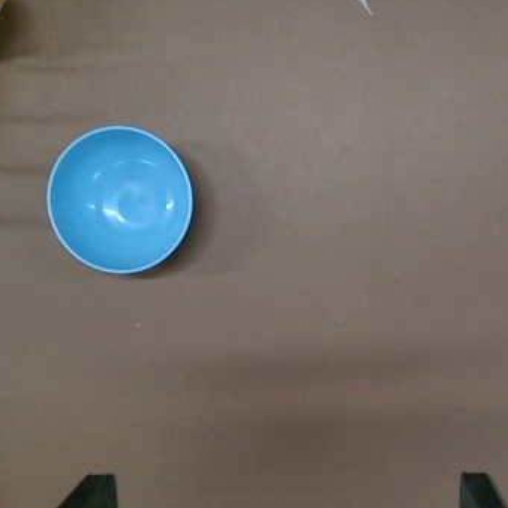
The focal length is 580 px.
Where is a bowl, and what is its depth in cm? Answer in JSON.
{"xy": [120, 200], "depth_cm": 56.8}
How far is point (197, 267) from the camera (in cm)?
58.1
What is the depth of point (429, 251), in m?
0.577
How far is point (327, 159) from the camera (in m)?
0.572
